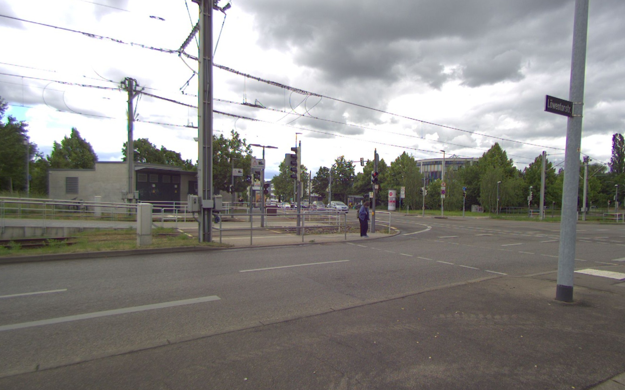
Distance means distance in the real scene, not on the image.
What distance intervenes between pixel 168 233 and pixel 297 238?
190 inches

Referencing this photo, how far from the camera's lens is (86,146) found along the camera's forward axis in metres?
41.9

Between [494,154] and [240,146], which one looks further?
[494,154]

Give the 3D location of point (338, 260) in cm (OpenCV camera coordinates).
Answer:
(62, 155, 849)

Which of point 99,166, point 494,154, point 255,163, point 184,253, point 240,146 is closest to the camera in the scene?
point 184,253

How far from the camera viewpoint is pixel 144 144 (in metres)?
49.4

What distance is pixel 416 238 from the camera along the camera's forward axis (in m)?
14.0

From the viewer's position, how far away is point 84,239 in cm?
1086

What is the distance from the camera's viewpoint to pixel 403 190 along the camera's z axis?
62.1 meters

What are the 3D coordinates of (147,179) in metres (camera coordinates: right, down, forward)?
(-13.25, -1.17, 28.26)

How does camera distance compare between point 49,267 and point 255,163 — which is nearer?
point 49,267

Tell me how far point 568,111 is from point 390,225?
16054 millimetres

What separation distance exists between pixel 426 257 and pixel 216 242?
609 centimetres

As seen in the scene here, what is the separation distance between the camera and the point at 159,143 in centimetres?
5935

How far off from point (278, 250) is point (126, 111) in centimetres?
1743

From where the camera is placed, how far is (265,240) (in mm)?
11712

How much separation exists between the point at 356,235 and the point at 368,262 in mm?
5684

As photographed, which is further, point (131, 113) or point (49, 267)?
point (131, 113)

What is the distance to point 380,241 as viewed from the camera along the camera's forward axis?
12.7 m

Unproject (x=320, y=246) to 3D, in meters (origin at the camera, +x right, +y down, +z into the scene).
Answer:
(0.24, 1.54, 10.90)

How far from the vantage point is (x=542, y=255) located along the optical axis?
994 centimetres

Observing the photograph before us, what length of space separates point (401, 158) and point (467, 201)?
1621 centimetres

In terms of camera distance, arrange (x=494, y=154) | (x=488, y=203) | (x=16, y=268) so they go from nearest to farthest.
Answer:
(x=16, y=268) < (x=488, y=203) < (x=494, y=154)
